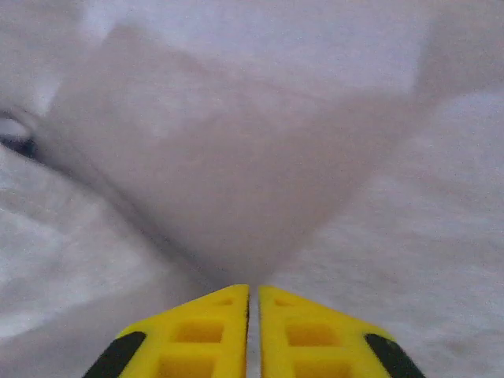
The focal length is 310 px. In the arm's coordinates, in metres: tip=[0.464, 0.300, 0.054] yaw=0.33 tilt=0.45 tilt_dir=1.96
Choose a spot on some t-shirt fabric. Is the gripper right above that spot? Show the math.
T-shirt fabric: pixel (237, 174)
Where the gripper would land: (256, 268)
Error right in the picture ≈ -0.008 m
Error up in the picture ≈ 0.040 m
Picture right, in the arm's axes = (cos(yaw), sin(yaw)) = (cos(0.33), sin(0.33)) = (0.946, 0.324)
Picture up, in the arm's axes = (-sin(yaw), cos(yaw)) = (-0.324, 0.946)
Move = error right × picture right + error up × picture up = -0.008 × (0.946, 0.324) + 0.040 × (-0.324, 0.946) = (-0.021, 0.035) m
New position = tip + move = (0.464, 0.300) + (-0.021, 0.035) = (0.443, 0.335) m
Length of the move = √((-0.021)² + 0.035²) = 0.041 m
Lined up (within 0.02 m)? 0.041 ≥ 0.02, so no
